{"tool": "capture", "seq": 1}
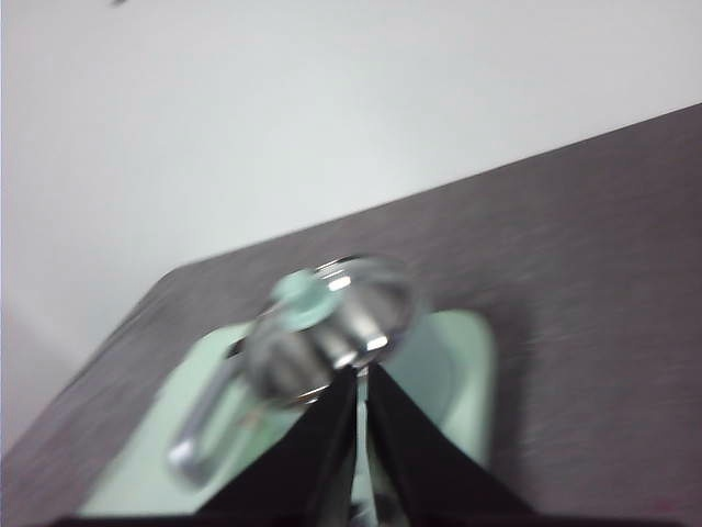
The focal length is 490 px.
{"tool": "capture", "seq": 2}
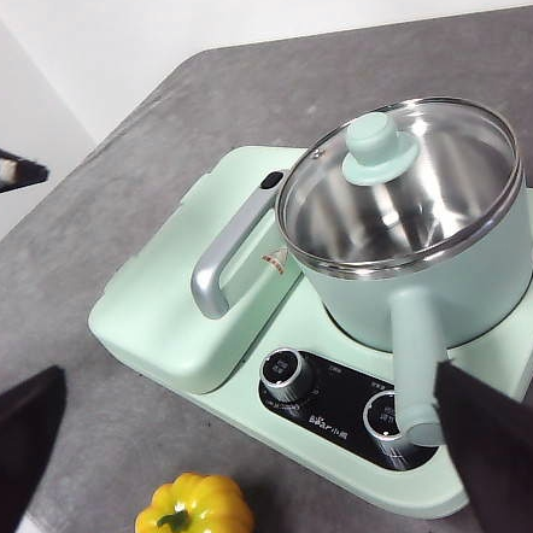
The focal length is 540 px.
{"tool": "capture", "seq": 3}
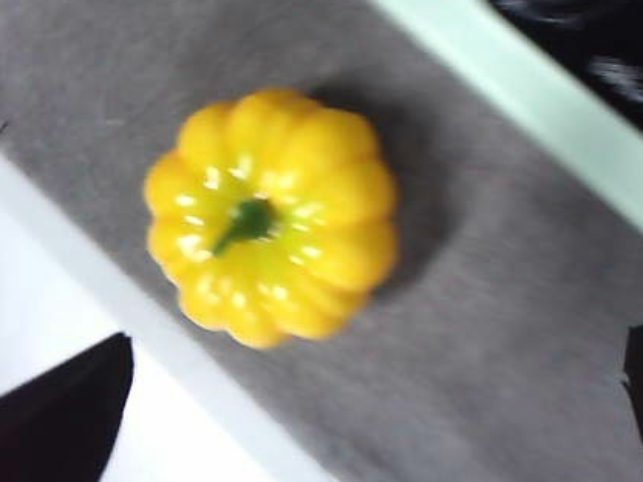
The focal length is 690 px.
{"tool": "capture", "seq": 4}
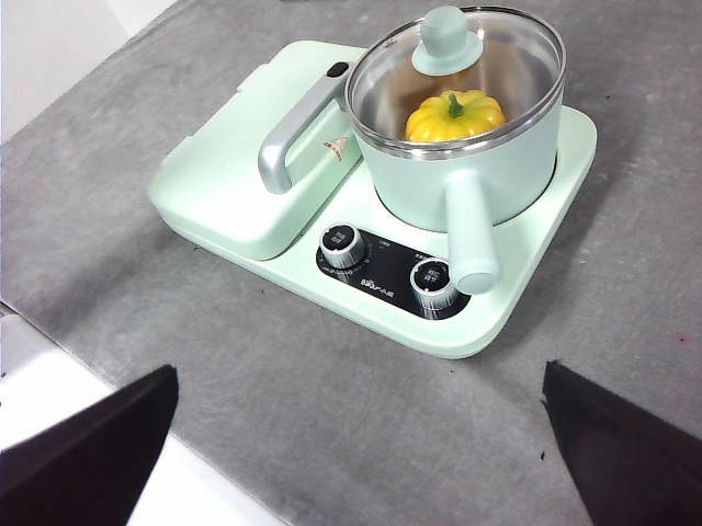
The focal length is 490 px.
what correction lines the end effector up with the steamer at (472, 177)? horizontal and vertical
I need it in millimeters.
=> The in-plane displacement between the gripper axis and the steamer at (472, 177) amounts to 75mm to the right and 5mm up.
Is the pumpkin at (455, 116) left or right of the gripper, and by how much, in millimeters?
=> The horizontal offset in the image from the tool tip to the pumpkin at (455, 116) is 74mm to the right.
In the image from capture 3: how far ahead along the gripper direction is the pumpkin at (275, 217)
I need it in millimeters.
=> The along-axis distance from the fingertips to the pumpkin at (275, 217) works out to 87mm.
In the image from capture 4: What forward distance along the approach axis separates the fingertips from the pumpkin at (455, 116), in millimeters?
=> Looking down the gripper's axis, the fingertips are behind the pumpkin at (455, 116) by 296mm.
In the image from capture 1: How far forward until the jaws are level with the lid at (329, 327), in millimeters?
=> The lid at (329, 327) lies ahead of the gripper tips, along the gripper axis, by 233mm.
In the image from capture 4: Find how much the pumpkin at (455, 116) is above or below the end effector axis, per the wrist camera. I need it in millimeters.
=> In tool coordinates, the vertical delta from the gripper's pointing axis to the pumpkin at (455, 116) is 39mm up.
